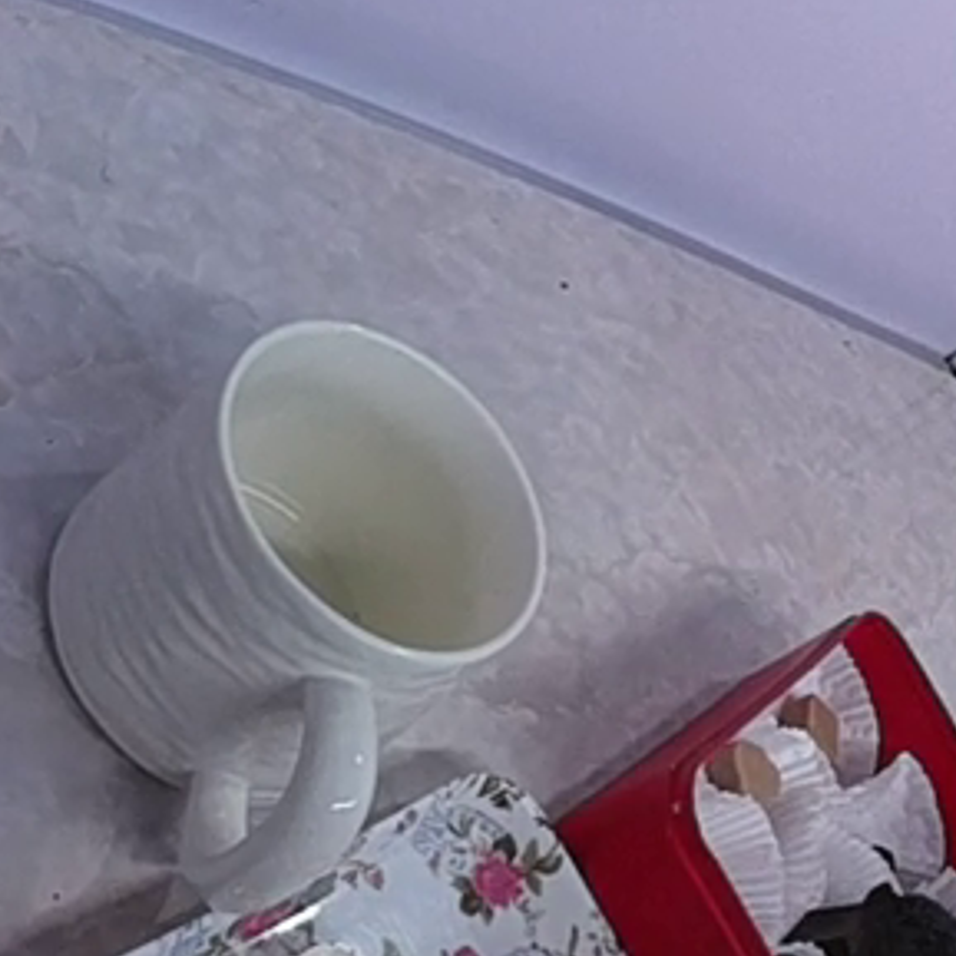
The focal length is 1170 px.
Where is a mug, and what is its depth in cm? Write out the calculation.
Position in the image: (325, 474)
Edges: (127, 753), (494, 423)
Apparent size = sqrt((494 - 127)**2 + (753 - 423)**2) = 494 px
Real size ~ 12.1 cm
Distance from the camera = focal length * real size / apparent size = 1170 * 12.1 / 494 = 28.7 cm
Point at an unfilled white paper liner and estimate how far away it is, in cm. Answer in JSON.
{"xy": [891, 812], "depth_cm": 40.5}
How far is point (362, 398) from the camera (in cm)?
29.3
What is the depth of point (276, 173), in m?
0.453
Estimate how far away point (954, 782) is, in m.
0.405
